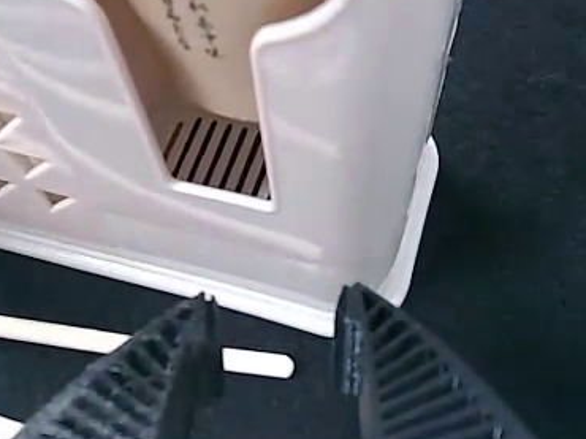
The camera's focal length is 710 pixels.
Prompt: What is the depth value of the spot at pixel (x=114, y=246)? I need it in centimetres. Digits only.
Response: 19.4

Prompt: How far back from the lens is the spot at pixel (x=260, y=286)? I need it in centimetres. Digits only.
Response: 18.8

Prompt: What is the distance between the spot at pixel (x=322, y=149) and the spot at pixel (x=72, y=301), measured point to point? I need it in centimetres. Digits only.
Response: 10.5

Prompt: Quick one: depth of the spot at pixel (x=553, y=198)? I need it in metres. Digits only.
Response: 0.202

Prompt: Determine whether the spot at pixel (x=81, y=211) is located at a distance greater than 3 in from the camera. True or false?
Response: true

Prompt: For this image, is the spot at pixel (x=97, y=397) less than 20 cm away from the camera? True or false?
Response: true

